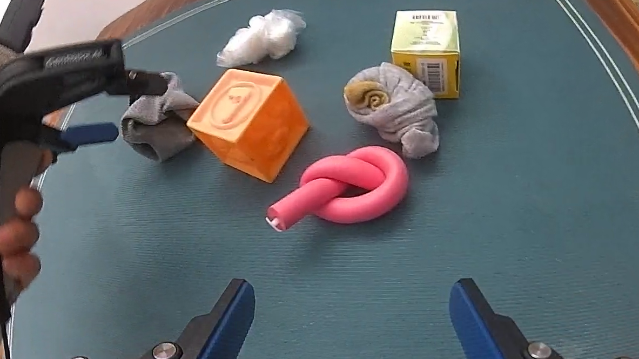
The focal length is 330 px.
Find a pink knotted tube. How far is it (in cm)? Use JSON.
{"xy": [371, 168], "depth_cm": 19.3}
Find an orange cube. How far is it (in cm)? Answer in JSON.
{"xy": [251, 121], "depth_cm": 19.1}
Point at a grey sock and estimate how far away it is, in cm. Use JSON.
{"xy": [155, 131], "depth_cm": 23.8}
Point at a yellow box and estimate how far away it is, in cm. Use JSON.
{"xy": [425, 41], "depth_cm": 19.7}
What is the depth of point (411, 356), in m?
0.162
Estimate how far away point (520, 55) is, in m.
0.233
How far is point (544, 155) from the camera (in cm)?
19.2
